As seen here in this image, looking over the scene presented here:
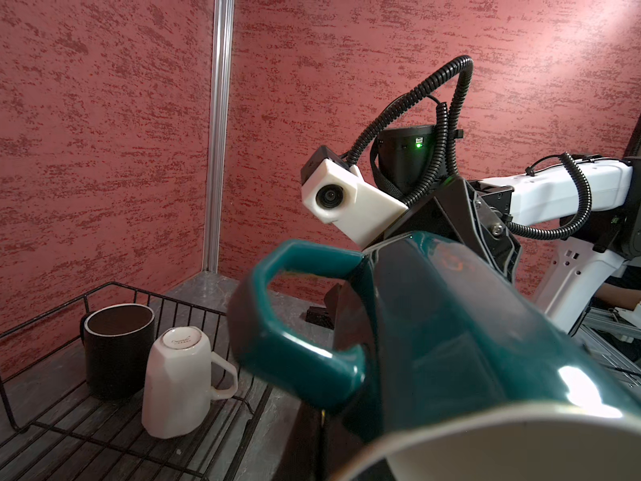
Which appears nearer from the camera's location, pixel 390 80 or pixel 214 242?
pixel 390 80

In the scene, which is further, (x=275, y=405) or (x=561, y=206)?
(x=561, y=206)

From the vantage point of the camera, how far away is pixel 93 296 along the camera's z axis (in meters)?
0.539

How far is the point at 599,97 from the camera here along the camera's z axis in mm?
571

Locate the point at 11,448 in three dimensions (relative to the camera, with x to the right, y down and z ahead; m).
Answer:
(-0.375, 0.236, 0.346)

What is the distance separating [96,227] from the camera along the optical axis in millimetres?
516

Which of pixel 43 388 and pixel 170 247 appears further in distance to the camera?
pixel 170 247

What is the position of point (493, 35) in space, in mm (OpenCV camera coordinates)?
(393, -434, 591)

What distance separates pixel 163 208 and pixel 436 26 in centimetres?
75.9

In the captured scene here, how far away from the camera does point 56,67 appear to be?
404 millimetres

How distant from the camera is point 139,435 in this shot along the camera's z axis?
0.370m

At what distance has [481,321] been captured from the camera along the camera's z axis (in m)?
0.060

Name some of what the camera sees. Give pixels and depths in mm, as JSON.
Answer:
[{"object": "black mug", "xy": [119, 350], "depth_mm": 375}, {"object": "upturned white mug", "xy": [177, 387], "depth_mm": 343}]

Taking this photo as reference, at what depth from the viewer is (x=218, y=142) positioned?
30.69 inches

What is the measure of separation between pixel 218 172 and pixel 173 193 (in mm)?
156

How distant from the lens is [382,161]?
10.68 inches

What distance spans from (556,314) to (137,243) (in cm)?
78.4

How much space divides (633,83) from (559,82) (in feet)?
0.470
